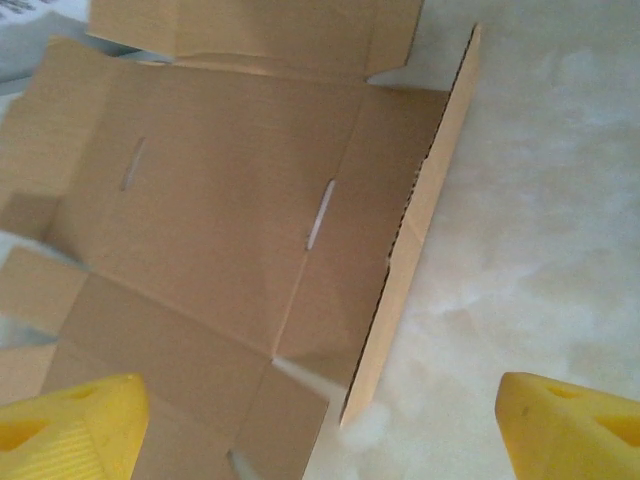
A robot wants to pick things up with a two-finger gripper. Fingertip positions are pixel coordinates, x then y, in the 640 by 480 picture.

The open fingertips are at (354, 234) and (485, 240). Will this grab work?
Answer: Yes

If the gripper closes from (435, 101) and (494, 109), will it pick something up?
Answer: No

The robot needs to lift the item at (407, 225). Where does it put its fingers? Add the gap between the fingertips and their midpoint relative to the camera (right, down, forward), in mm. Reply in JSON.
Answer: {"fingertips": [[391, 217], [451, 233]], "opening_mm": 25, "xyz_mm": [40, -8, 157]}

